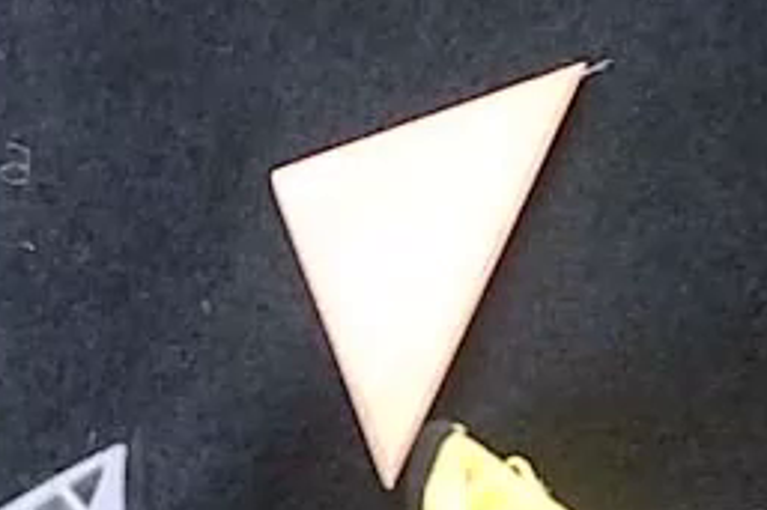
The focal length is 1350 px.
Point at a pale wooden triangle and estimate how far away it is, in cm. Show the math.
Position in the image: (425, 225)
Opposite edges: (278, 167), (492, 273)
Size in pixels = √((492 − 278)² + (273 − 167)²) = 239 px
True size ≈ 2.6 cm
Depth = focal length × true size ÷ size in pixels = 1350 × 2.6 ÷ 239 = 14.7 cm
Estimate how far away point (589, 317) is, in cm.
15.0
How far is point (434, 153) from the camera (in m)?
0.151
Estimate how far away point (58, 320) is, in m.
0.150
